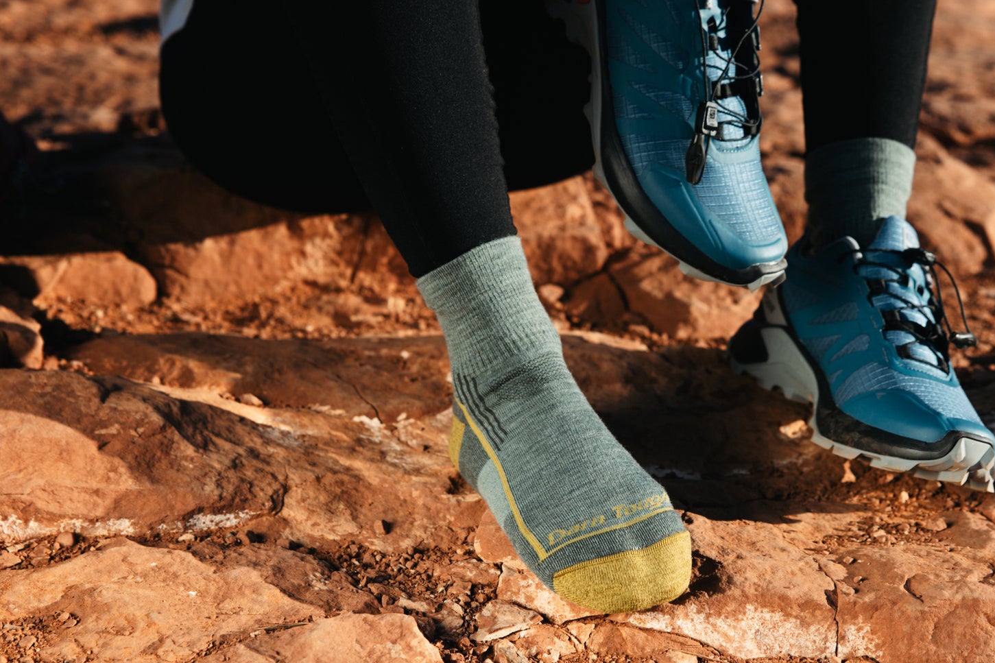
Q: the depth at the white midsole located at (805, 388)? (in centimeters) Format: JSON
A: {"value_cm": 93.1}
Q: How far away from the viewer does the blue trail running shoe located at (871, 359) sit? (in centimeters) Format: JSON
A: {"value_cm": 87.1}
Q: Give the depth of the point at (512, 435) relative to the camera. (in centimeters) Format: JSON
A: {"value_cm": 76.5}
